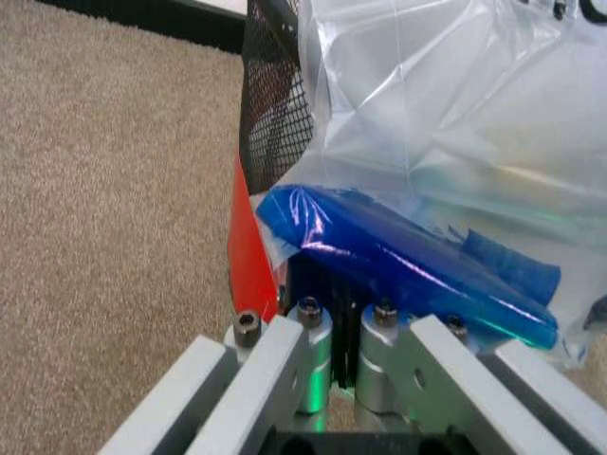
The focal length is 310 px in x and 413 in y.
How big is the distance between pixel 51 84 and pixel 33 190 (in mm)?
128

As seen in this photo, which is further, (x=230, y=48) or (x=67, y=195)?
(x=230, y=48)

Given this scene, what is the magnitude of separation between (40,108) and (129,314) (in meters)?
0.24

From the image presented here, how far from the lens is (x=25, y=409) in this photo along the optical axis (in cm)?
25.9

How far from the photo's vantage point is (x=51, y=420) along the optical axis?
0.856 ft

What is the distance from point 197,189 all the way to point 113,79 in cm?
18.0

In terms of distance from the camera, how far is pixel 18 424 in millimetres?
255

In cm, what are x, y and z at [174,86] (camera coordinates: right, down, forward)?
(-18.5, -15.9, 44.9)

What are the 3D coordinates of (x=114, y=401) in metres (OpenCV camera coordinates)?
(-0.170, 0.117, 0.278)

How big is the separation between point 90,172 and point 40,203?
0.177 ft

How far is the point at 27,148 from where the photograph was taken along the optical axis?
348 mm

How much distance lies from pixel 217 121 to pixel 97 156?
0.16 metres

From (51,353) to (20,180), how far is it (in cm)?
15.7

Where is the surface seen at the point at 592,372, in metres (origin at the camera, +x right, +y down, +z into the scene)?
(0.435, 0.158, 0.455)

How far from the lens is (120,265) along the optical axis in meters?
0.32

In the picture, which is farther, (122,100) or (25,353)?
(122,100)

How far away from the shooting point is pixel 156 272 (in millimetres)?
333

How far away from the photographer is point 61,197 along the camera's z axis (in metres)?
0.34

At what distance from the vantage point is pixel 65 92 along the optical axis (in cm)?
39.3

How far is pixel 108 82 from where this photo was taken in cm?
41.9
